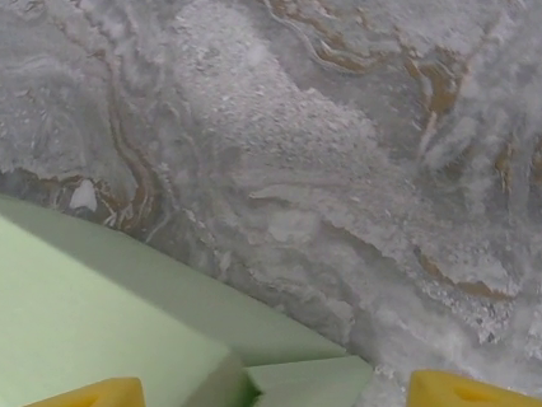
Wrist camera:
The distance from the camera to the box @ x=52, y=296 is 5.4 inches.
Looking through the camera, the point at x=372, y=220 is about 8.2 inches away.
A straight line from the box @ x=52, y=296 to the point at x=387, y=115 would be 5.9 inches long.
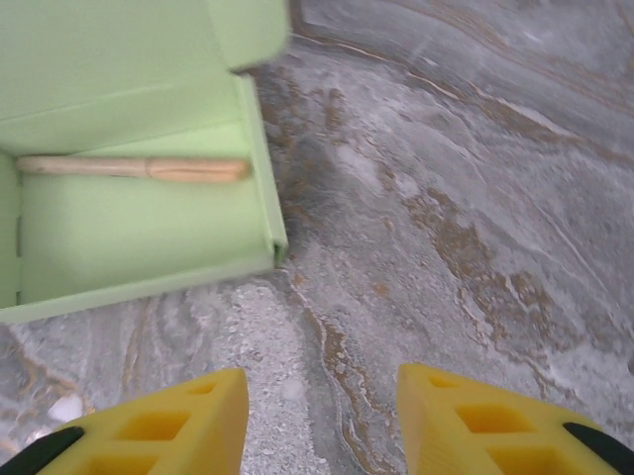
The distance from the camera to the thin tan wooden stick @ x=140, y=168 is 9.0 inches.
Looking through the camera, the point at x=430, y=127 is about 9.6 inches away.
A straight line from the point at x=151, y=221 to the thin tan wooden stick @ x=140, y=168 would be 1.2 inches long.
